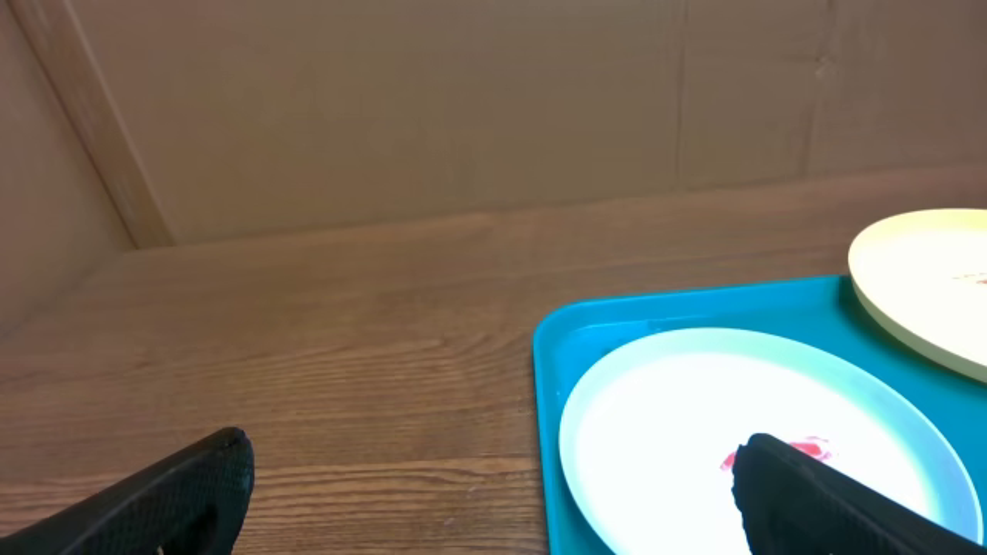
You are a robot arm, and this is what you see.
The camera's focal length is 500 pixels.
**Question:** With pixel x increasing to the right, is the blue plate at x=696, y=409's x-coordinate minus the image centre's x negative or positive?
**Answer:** positive

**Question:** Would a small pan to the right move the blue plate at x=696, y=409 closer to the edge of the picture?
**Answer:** no

